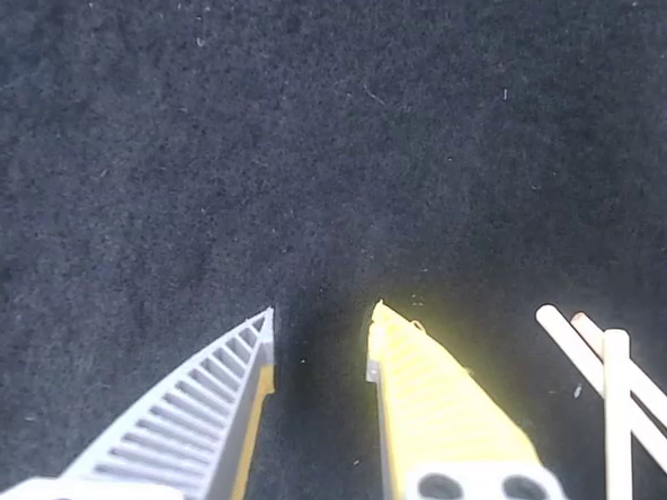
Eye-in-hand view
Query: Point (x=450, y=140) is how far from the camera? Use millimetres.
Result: 138
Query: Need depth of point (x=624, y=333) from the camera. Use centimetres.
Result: 13.8
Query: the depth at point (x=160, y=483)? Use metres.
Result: 0.076
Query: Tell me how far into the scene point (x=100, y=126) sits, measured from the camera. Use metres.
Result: 0.132
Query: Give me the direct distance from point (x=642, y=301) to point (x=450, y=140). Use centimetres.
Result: 6.9
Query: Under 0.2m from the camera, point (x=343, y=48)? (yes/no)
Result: yes
